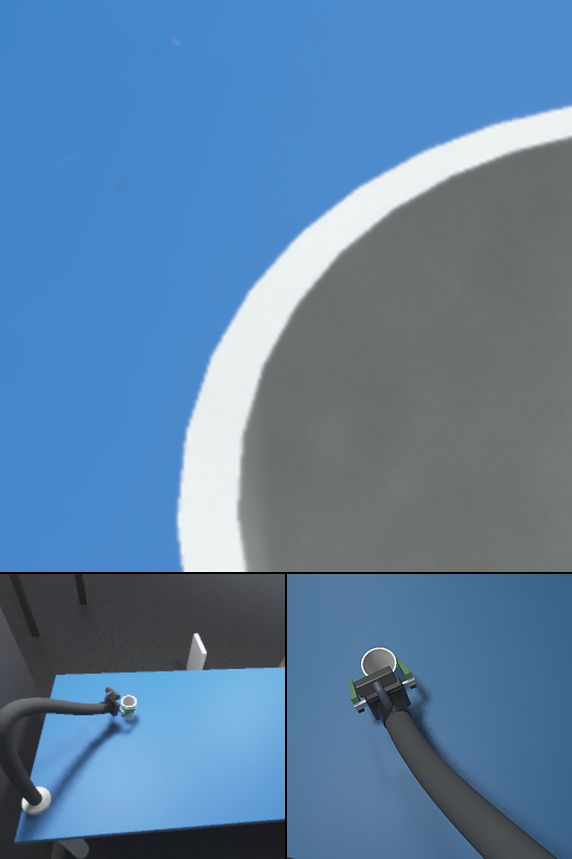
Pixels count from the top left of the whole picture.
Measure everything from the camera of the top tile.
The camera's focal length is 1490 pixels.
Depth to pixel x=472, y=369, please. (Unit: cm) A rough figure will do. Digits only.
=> 11
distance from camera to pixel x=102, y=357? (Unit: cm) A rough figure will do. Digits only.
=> 23
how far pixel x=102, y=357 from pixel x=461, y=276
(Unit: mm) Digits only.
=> 129
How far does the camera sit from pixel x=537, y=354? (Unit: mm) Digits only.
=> 111
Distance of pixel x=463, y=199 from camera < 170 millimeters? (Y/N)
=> Y.
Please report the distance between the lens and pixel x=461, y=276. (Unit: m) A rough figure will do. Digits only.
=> 0.10
